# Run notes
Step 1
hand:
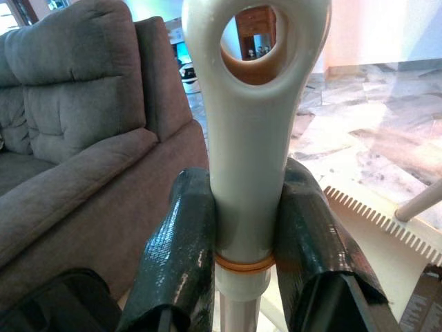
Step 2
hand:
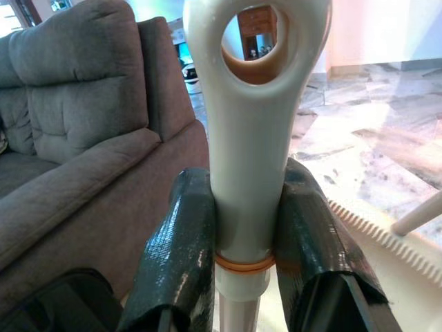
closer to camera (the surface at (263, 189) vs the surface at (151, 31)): surface at (263, 189)
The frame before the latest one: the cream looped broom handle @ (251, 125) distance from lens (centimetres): 6.3
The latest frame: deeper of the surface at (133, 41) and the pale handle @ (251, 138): surface at (133, 41)
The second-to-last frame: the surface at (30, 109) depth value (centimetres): 112.7
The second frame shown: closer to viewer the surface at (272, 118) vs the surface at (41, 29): surface at (272, 118)
